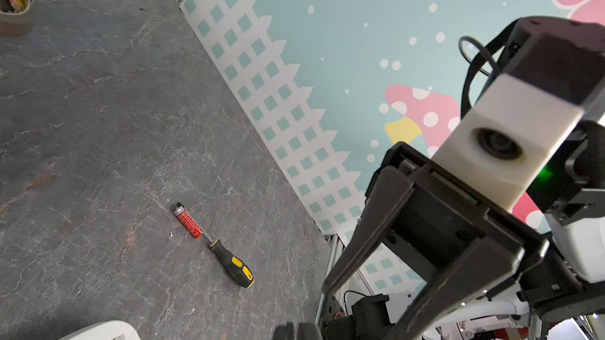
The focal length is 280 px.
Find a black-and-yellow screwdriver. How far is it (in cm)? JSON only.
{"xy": [237, 271], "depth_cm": 41.2}
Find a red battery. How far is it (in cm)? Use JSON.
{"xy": [182, 214], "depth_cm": 38.5}
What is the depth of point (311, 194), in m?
0.779
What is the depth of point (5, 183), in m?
0.252
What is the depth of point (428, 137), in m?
0.656
